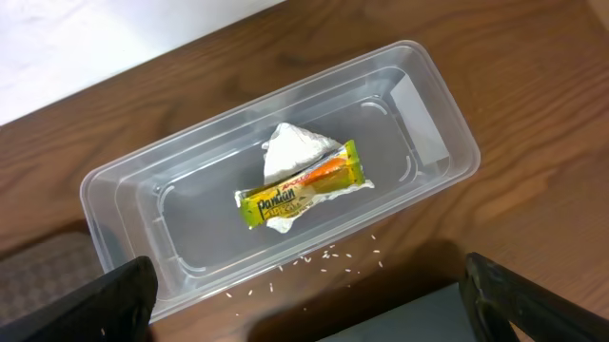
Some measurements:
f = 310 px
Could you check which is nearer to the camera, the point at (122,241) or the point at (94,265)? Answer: point at (122,241)
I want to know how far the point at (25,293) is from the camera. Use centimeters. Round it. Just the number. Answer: 34
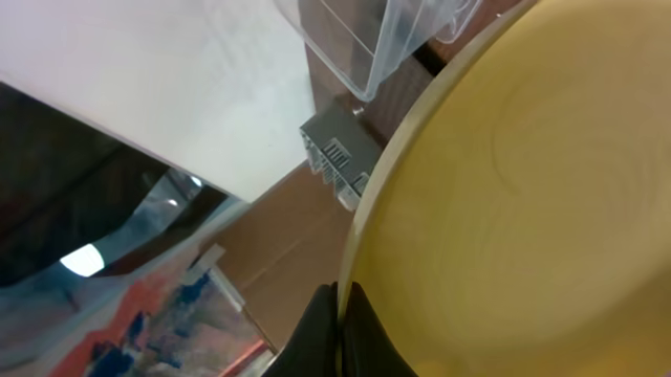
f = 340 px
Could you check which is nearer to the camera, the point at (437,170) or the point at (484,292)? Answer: point at (437,170)
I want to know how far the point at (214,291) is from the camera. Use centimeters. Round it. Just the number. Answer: 125
